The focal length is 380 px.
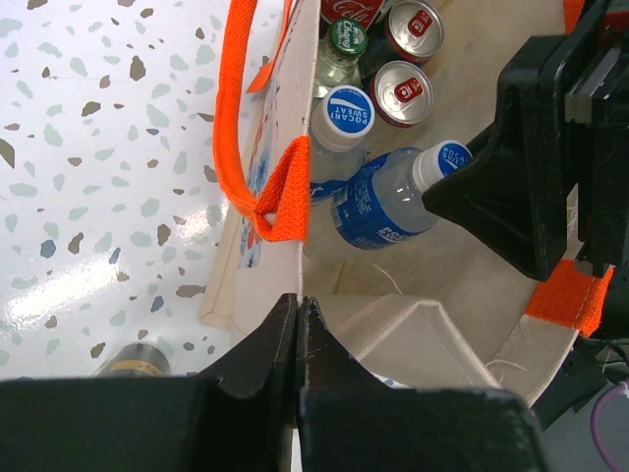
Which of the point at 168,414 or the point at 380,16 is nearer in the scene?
the point at 168,414

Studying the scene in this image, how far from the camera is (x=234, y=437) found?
0.156 ft

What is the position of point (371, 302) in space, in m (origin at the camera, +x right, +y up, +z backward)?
(0.023, -0.029, -0.177)

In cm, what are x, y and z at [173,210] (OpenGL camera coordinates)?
(-14.2, 2.7, -36.8)

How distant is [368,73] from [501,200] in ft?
0.719

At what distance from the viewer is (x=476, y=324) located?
0.221 meters

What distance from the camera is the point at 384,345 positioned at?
0.153m

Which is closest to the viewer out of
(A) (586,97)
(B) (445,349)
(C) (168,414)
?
(C) (168,414)

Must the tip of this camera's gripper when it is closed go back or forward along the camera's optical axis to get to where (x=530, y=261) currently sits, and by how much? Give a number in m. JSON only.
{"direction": "forward", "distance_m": 0.026}

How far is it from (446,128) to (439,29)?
0.081 metres

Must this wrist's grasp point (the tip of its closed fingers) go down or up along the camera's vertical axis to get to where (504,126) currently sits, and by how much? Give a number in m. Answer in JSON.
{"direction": "up", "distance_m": 0.064}

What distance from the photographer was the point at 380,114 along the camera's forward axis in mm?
302

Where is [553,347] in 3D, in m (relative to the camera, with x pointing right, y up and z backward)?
(0.113, -0.052, -0.183)

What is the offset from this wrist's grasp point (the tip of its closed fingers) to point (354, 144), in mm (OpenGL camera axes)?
(26, 76, -59)

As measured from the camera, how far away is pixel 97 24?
1.192ft

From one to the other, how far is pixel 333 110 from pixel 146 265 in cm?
24.8

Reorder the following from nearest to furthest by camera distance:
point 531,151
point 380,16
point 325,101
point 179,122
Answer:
1. point 531,151
2. point 325,101
3. point 380,16
4. point 179,122

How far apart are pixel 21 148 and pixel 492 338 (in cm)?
40.4

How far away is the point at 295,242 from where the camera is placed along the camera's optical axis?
137mm

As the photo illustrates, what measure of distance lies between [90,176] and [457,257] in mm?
327

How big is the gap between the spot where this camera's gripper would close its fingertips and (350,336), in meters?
0.025

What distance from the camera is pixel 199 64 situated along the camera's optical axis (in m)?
0.388

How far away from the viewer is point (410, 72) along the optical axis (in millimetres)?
303

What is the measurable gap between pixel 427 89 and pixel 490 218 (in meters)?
0.163

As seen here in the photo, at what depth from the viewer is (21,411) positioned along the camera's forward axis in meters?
0.031

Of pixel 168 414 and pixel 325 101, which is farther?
pixel 325 101

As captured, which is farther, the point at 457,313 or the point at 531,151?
the point at 457,313
